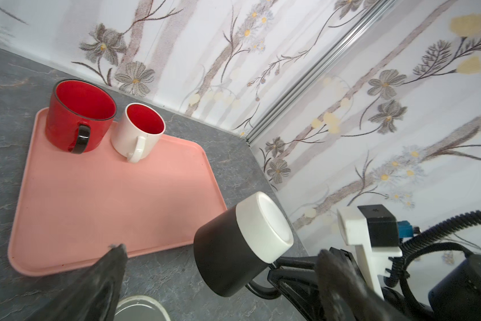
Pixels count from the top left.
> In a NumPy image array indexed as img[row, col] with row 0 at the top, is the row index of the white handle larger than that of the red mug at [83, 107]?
Yes
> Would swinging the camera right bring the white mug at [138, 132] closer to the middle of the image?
No
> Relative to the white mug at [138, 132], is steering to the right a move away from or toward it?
Away from
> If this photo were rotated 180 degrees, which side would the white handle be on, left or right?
Right
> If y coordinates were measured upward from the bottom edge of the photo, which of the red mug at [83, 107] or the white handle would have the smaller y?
The white handle
